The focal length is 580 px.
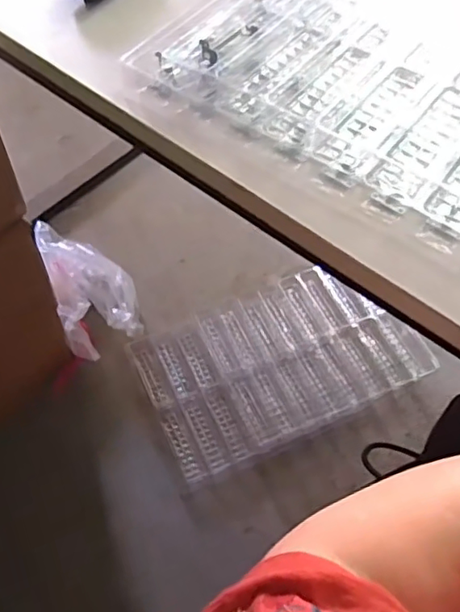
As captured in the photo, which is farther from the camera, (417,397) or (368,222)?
(417,397)

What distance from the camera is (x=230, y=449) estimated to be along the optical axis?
3.656 ft

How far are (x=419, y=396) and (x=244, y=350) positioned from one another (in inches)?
14.70

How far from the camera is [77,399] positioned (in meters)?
1.135

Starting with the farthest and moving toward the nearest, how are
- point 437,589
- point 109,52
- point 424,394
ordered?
point 424,394
point 109,52
point 437,589

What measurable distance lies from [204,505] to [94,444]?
0.795 feet

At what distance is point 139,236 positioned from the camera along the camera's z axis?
139.4cm

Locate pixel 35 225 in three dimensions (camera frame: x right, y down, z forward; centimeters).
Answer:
(-43.9, -18.2, 128.8)

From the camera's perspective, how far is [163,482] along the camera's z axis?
3.537ft

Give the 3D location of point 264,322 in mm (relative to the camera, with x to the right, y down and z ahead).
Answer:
(73, 35, 1245)

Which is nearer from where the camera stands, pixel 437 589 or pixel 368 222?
pixel 437 589

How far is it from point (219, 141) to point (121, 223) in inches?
34.96

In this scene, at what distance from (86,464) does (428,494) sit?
0.868 meters

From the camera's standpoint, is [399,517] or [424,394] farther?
[424,394]

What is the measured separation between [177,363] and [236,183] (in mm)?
732

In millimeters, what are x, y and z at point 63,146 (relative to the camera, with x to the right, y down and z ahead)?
(-446, -427, 1536)

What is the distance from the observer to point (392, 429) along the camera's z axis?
118.6 cm

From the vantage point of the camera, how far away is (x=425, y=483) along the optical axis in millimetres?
339

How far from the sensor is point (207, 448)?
1.117 meters

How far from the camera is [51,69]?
0.596m

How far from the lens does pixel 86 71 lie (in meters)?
0.584

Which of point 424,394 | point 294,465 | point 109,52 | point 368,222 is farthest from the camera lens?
point 424,394

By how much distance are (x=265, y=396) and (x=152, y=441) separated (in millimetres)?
243
